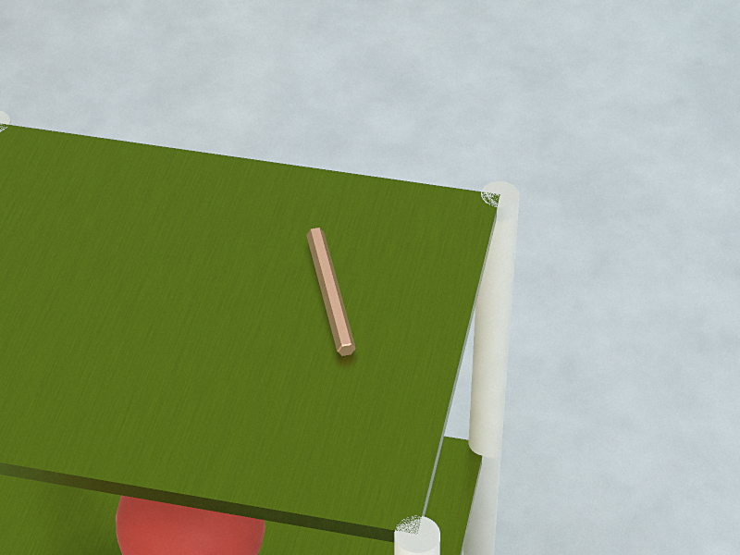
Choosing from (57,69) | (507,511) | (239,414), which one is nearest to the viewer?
(239,414)

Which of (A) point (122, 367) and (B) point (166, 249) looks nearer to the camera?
(A) point (122, 367)

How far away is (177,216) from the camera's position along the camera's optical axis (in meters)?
0.952

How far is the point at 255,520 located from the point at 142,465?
0.180m

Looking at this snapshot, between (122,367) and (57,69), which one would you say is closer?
(122,367)

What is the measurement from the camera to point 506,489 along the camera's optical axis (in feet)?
4.455

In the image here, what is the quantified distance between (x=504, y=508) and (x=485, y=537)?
183 mm

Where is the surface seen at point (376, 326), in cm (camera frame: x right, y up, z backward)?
(0.3, -2.4, -89.7)

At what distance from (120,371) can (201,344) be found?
4.1 centimetres

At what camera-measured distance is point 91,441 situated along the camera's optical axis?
84.7 cm

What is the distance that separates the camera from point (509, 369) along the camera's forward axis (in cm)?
144.1

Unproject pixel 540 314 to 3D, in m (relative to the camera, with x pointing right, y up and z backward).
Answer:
(0.139, -0.030, -1.483)

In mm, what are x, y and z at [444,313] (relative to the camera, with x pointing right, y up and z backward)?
(37, -18, -903)

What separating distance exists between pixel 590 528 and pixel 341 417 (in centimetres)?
52.1

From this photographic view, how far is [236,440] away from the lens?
847 mm

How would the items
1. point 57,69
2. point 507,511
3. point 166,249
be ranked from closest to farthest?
1. point 166,249
2. point 507,511
3. point 57,69

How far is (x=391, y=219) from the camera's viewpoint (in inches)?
37.40

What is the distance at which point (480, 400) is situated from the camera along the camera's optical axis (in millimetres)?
1069

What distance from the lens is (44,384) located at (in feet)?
2.861

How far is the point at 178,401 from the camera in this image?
2.834 ft

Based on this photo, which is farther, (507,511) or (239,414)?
(507,511)

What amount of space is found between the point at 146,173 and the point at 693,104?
31.94 inches

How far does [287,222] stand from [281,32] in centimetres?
82.1
